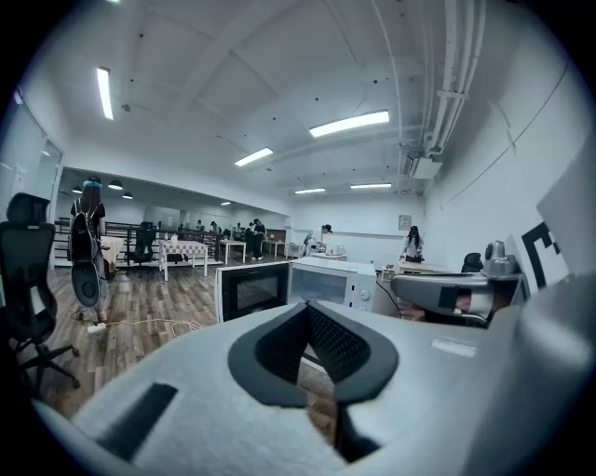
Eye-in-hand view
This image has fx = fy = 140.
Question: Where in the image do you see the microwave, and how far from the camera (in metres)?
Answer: (331, 284), 0.8 meters

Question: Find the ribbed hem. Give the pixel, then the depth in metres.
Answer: I don't see any ribbed hem in this image.

